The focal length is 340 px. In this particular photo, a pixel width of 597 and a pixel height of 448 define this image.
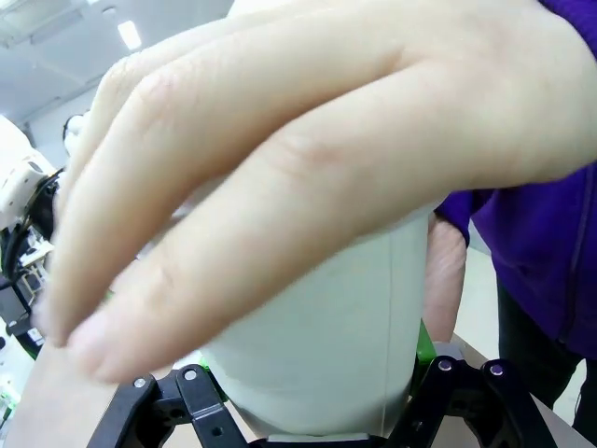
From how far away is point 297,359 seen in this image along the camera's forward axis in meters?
0.079

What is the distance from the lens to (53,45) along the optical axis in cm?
250.5

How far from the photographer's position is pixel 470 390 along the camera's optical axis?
0.085 m

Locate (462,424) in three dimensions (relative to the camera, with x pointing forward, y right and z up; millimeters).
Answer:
(209, 125, -147)

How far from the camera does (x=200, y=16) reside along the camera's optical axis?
4.077 meters

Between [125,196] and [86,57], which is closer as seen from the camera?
[125,196]

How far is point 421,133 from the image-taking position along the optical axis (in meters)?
0.049

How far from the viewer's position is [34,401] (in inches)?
14.02

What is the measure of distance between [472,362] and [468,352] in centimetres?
1.4

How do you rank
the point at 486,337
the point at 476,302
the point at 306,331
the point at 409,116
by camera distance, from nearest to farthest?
the point at 409,116 < the point at 306,331 < the point at 486,337 < the point at 476,302

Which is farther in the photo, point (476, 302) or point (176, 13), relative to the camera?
point (176, 13)

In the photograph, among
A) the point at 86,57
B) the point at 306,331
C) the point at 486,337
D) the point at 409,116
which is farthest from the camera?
the point at 86,57

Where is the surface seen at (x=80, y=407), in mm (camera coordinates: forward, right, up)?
(335, -284, -229)

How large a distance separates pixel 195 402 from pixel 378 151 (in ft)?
0.275

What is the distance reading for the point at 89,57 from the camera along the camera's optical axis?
3.589 m

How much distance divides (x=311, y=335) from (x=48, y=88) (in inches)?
225.44

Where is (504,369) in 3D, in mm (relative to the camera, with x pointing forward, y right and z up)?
(85, 64, -42)

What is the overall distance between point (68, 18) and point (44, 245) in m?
2.075

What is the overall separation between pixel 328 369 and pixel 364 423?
0.033 meters

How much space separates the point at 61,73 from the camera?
3506mm

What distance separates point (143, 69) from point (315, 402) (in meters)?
0.096

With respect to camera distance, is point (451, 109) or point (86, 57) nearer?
point (451, 109)

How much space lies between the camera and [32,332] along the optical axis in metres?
1.558
